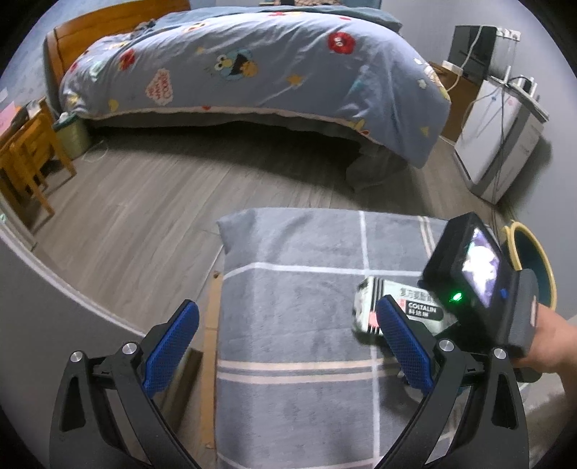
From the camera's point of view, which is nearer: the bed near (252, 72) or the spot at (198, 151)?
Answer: the bed near (252, 72)
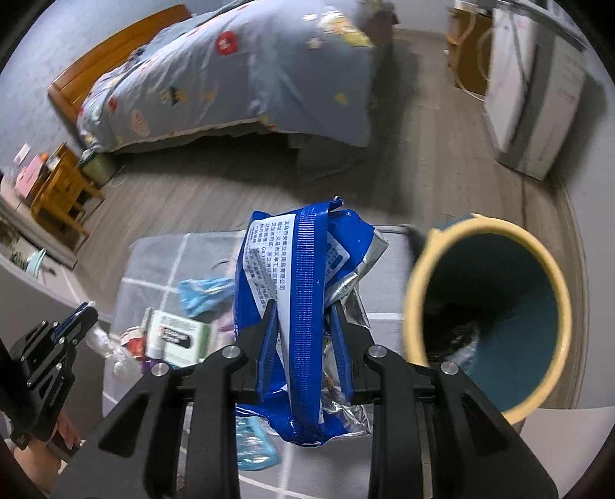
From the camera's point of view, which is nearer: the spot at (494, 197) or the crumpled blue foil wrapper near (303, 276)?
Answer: the crumpled blue foil wrapper near (303, 276)
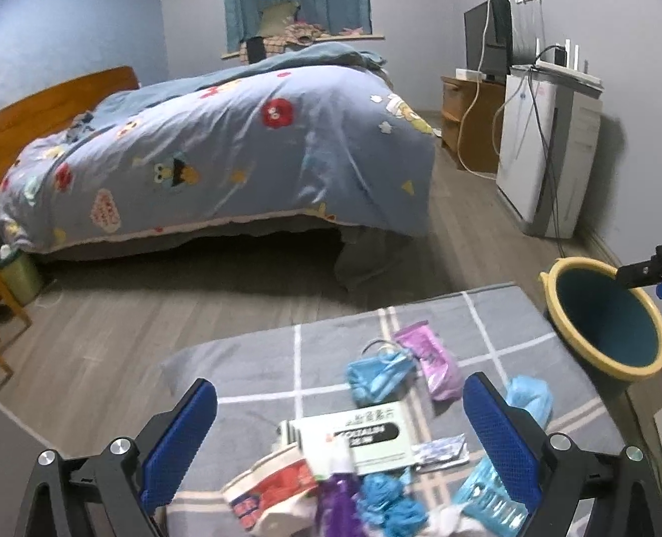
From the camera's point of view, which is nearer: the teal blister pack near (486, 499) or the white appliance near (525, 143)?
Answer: the teal blister pack
